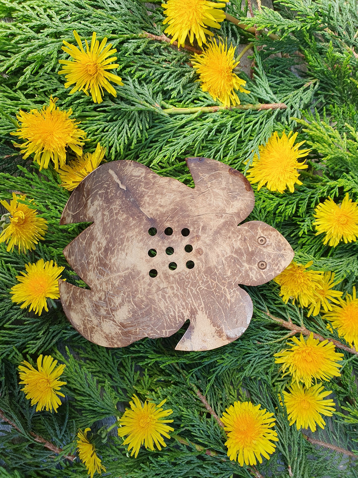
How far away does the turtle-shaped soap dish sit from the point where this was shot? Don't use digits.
Twenty-seven centimetres
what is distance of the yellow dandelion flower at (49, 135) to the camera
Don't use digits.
Twenty-six centimetres
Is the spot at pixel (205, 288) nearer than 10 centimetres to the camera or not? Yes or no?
No
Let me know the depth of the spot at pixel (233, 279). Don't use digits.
Twenty-seven centimetres
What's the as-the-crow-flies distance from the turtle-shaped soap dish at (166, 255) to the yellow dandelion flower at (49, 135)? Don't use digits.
Ten centimetres
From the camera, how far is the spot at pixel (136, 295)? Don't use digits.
Twenty-seven centimetres
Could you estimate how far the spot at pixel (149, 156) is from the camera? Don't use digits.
Twenty-eight centimetres
